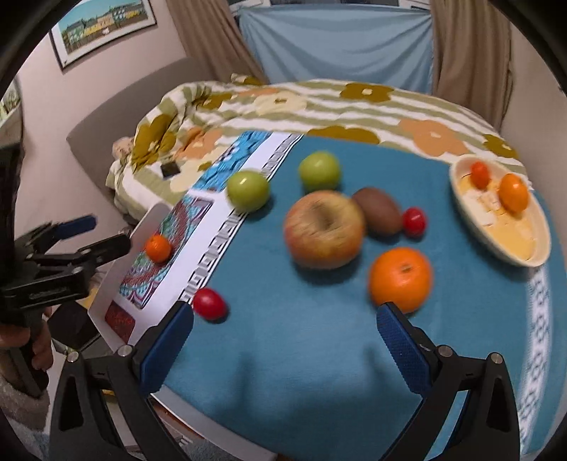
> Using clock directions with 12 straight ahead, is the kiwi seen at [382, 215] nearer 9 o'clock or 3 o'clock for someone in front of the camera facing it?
9 o'clock.
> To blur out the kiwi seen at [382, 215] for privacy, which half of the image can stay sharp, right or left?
Left.
